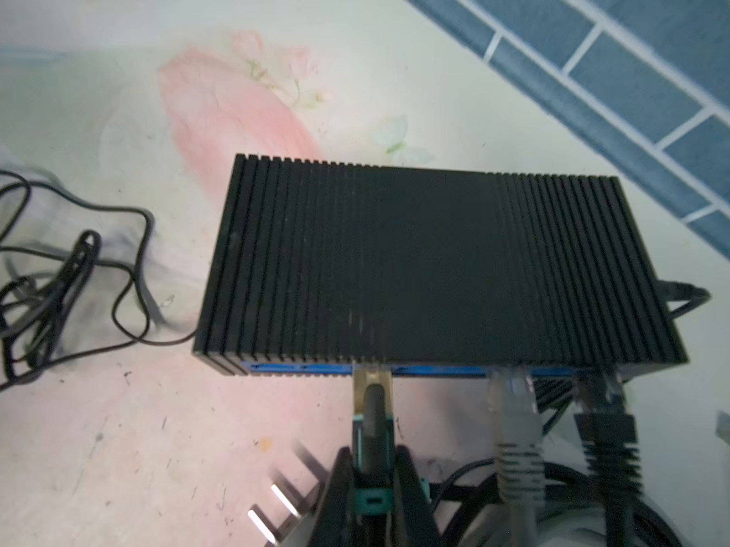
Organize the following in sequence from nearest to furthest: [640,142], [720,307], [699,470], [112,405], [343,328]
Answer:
[343,328], [112,405], [699,470], [720,307], [640,142]

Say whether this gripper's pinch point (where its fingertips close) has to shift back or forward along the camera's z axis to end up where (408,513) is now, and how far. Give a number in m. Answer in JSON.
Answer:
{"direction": "back", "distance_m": 0.026}

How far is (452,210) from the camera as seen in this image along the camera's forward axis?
0.11m

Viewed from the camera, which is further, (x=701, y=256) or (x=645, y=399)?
(x=701, y=256)

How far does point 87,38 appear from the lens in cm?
21.1

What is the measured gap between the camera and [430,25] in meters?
0.27

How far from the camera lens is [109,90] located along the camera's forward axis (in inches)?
7.91

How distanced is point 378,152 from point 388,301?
0.484 ft

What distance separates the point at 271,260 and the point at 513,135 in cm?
22.2

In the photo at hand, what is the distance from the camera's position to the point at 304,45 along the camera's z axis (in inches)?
9.35

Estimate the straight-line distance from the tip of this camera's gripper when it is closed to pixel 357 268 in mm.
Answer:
56

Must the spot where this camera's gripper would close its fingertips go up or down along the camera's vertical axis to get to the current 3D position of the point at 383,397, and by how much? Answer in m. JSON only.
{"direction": "up", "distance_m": 0.020}

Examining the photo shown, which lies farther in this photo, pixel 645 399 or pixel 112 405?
pixel 645 399

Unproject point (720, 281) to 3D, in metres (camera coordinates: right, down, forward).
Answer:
(0.262, 0.005, 0.223)

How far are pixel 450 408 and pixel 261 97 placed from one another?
222 millimetres

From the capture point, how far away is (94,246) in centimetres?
14.7

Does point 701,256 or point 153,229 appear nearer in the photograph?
point 153,229

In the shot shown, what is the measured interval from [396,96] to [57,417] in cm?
26.5

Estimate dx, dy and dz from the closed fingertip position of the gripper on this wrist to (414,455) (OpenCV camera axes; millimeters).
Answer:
(25, 34, 64)

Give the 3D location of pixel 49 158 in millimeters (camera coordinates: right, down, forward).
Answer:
(-179, -61, 181)

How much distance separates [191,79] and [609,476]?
286mm

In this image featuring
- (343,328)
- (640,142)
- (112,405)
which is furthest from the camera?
(640,142)

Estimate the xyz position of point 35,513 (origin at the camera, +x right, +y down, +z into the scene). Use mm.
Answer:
(-140, 95, 129)

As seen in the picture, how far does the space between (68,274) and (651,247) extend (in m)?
0.35

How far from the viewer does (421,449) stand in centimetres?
15.7

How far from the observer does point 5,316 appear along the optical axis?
0.497ft

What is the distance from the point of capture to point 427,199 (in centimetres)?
11.6
